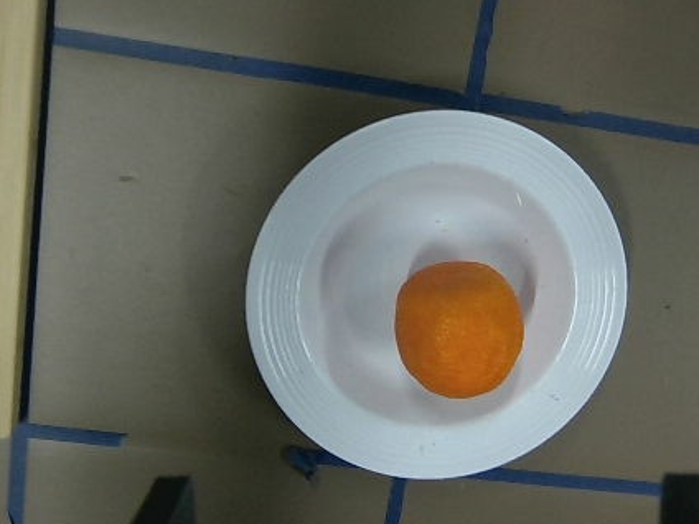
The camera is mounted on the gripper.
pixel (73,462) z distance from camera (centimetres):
50
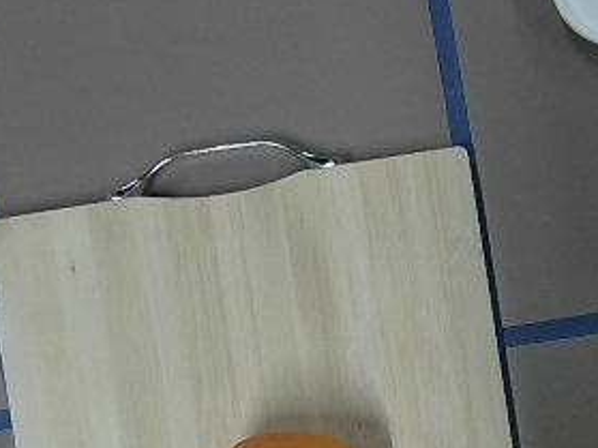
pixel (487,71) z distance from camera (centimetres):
48
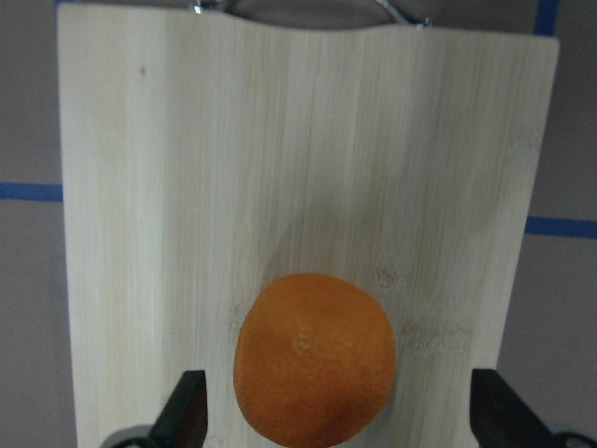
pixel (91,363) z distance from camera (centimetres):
22
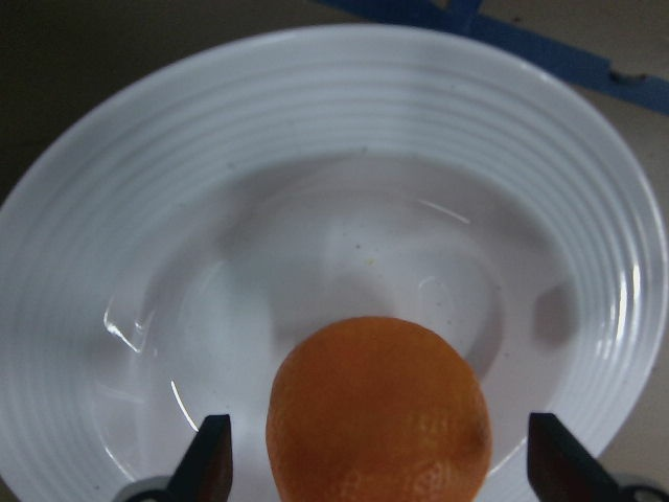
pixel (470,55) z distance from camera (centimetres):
15
